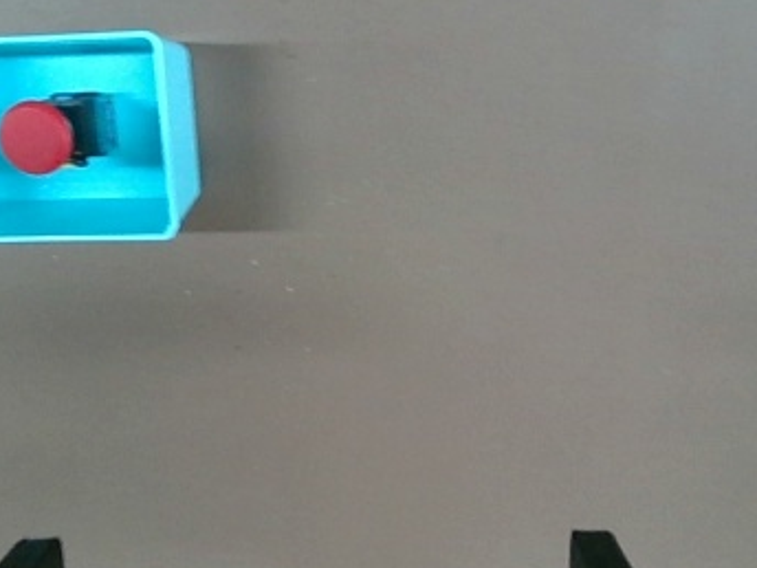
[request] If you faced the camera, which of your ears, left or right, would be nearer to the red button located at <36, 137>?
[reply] right
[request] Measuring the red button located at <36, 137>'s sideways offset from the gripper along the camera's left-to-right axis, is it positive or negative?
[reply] negative
